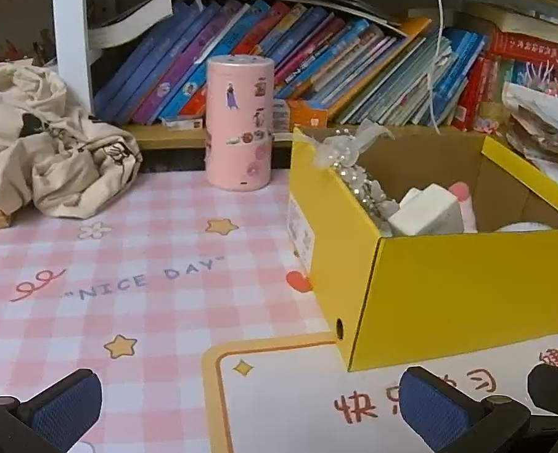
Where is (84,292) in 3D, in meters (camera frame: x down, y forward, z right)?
(0.058, 0.391, -0.177)

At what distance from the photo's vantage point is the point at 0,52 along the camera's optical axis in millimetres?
672

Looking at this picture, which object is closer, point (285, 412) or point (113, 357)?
point (285, 412)

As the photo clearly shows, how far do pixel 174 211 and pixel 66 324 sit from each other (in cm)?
21.5

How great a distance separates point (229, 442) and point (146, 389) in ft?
0.245

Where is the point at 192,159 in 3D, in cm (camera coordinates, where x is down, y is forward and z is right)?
(-10.5, 69.9, -13.2)

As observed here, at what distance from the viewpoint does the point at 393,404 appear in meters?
0.308

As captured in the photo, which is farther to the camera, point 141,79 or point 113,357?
point 141,79

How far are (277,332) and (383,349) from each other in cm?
8.8

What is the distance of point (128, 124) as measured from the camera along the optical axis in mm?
674

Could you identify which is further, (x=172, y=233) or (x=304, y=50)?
(x=304, y=50)

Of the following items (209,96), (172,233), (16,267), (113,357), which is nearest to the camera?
(113,357)

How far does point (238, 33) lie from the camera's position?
64.1 cm

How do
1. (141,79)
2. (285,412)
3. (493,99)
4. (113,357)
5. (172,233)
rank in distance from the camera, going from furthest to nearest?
(493,99)
(141,79)
(172,233)
(113,357)
(285,412)

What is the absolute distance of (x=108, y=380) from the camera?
306mm

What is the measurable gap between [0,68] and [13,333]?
36.8 centimetres

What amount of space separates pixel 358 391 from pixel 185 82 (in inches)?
20.46

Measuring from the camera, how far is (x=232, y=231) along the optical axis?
19.72 inches

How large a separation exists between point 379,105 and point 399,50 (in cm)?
10.0

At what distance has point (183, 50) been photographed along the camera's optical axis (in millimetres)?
639

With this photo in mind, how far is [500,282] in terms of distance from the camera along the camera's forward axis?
1.042 feet

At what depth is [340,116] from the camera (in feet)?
2.398

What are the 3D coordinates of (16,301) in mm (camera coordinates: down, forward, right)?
(66, 369, -240)
